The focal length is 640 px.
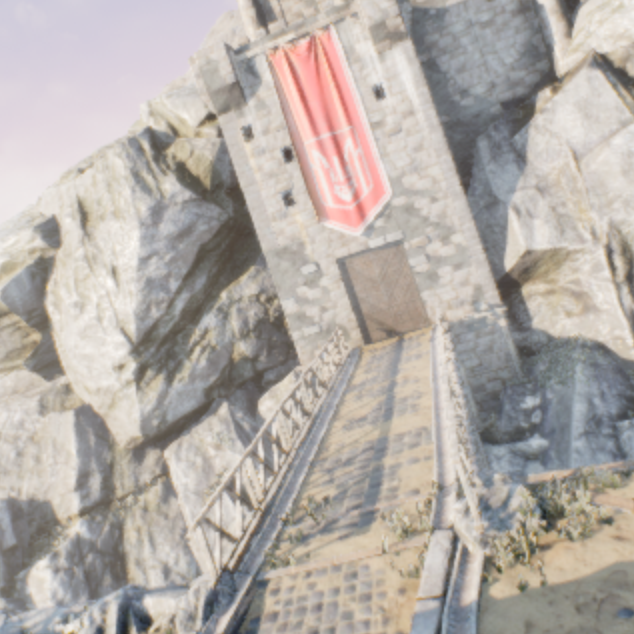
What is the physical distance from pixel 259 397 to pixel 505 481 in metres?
21.1

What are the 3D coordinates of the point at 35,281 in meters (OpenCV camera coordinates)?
(-15.35, -2.06, 33.90)

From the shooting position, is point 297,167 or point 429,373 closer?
point 429,373

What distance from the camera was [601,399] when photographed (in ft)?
78.6

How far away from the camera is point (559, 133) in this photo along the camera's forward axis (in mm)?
26517

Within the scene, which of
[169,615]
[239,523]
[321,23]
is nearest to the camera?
[169,615]

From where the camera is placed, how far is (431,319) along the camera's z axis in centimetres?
2785

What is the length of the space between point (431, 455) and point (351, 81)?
18330 mm

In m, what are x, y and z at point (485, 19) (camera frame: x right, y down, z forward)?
(7.59, -13.62, 28.16)

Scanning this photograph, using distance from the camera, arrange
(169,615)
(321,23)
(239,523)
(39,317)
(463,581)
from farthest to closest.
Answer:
1. (39,317)
2. (321,23)
3. (239,523)
4. (169,615)
5. (463,581)

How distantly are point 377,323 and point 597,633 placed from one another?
2124 centimetres

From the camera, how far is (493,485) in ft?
36.6

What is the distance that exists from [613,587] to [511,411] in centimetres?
1910

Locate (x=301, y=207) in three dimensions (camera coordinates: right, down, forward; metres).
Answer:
(-0.77, -4.97, 27.94)

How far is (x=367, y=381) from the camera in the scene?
2189cm

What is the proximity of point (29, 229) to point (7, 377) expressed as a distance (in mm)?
9147

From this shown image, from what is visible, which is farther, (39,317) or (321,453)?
(39,317)

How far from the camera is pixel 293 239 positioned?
92.6ft

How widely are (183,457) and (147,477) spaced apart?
7.34ft

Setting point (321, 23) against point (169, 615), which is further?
point (321, 23)

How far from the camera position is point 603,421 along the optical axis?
23.5 metres

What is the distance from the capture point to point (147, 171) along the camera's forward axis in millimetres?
30245

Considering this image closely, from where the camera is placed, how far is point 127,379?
29.6m
